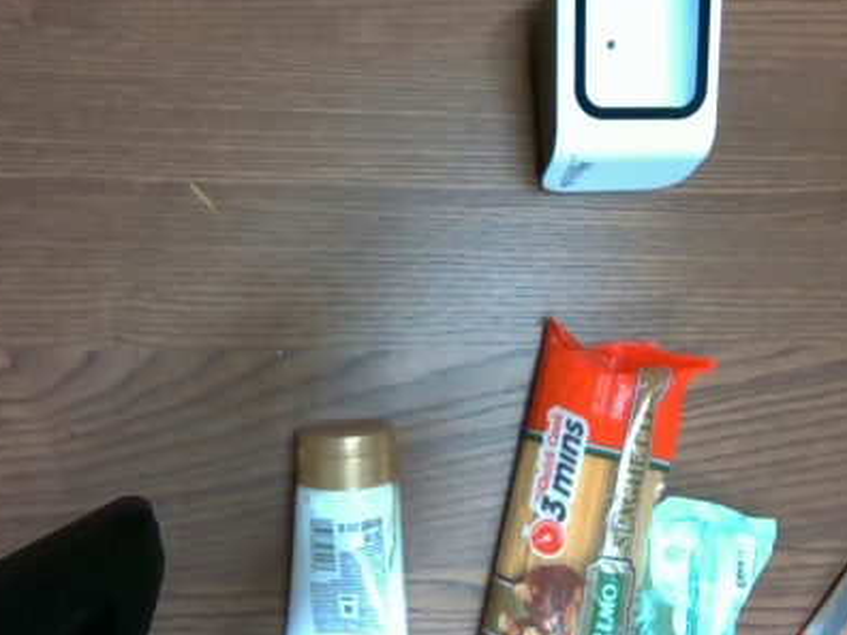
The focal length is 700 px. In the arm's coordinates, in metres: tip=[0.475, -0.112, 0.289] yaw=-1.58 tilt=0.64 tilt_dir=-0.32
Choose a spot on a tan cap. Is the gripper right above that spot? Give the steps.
Tan cap: at (347, 450)
Going straight down, the gripper lands at: (396, 431)
Gap right in the image ≈ -0.025 m
Gap up in the image ≈ -0.007 m
Image right, in the arm's axes = (cos(yaw), sin(yaw)) = (cos(-1.58), sin(-1.58)) = (-0.009, -1.000)
Image up, in the arm's axes = (-sin(yaw), cos(yaw)) = (1.000, -0.009)
Move = gap right × image right + gap up × image up = -0.025 × (-0.009, -1.000) + (-0.007) × (1.000, -0.009) = (-0.007, 0.025) m
Target = tip + move = (0.475, -0.112) + (-0.007, 0.025) = (0.468, -0.087) m
Length of the move = √((-0.007)² + 0.025²) = 0.026 m
Lined up (within 0.02 m)? 0.026 ≥ 0.02, so no
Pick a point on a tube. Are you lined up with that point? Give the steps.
Tube: at (347, 601)
Going straight down, the gripper lands at: (396, 431)
Gap right in the image ≈ -0.022 m
Gap up in the image ≈ -0.078 m
Image right, in the arm's axes = (cos(yaw), sin(yaw)) = (cos(-1.58), sin(-1.58)) = (-0.009, -1.000)
Image up, in the arm's axes = (-sin(yaw), cos(yaw)) = (1.000, -0.009)
Move = gap right × image right + gap up × image up = -0.022 × (-0.009, -1.000) + (-0.078) × (1.000, -0.009) = (-0.078, 0.023) m
Target = tip + move = (0.475, -0.112) + (-0.078, 0.023) = (0.397, -0.089) m
Length of the move = √((-0.078)² + 0.023²) = 0.081 m
Lined up (within 0.02 m)? 0.081 ≥ 0.02, so no
